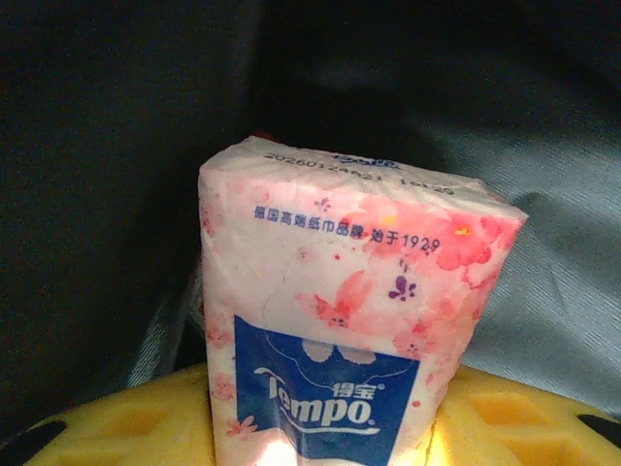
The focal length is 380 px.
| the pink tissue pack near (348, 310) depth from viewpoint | 2.3 inches |
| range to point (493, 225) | 2.2 inches |
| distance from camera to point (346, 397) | 2.5 inches |
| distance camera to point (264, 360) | 2.5 inches |
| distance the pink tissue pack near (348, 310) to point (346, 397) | 0.7 inches |
